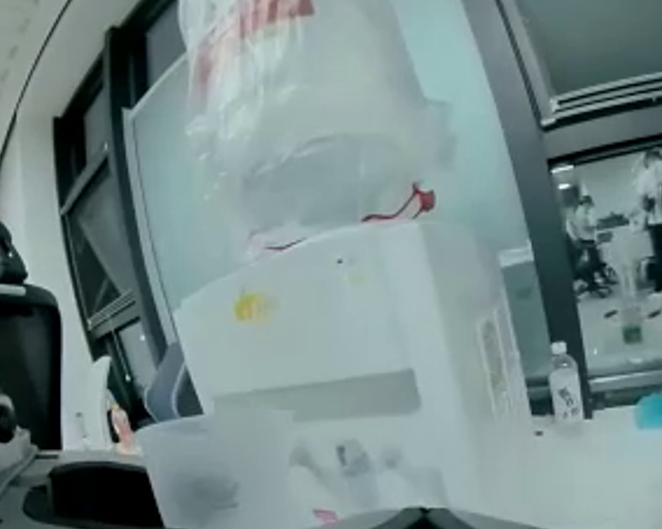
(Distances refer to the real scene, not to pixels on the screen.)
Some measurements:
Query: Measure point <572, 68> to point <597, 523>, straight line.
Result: 114.5 centimetres
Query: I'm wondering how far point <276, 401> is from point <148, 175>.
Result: Looks like 172.1 centimetres.
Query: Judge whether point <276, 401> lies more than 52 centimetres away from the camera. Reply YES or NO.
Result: NO
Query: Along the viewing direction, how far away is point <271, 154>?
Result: It's 35.1 centimetres away.
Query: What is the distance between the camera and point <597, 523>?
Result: Its depth is about 38.2 centimetres.
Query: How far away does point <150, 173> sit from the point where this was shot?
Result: About 169.2 centimetres.
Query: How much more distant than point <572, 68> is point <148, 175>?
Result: Approximately 88.7 centimetres.
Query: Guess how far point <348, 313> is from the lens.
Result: The camera is 24.4 centimetres from point <348, 313>.
